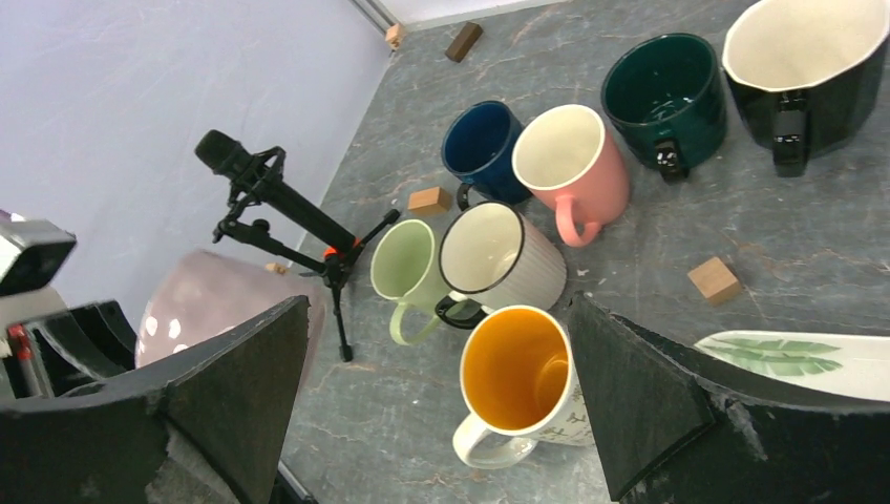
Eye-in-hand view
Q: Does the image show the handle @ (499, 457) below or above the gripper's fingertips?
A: below
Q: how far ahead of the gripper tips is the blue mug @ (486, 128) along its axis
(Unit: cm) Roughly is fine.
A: ~35 cm
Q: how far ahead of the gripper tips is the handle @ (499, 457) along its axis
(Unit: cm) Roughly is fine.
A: ~2 cm
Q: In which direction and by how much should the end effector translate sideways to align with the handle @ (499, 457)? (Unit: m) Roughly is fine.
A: right: 0.05 m
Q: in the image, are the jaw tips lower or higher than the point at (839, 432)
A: higher
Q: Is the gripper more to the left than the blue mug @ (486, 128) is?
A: yes
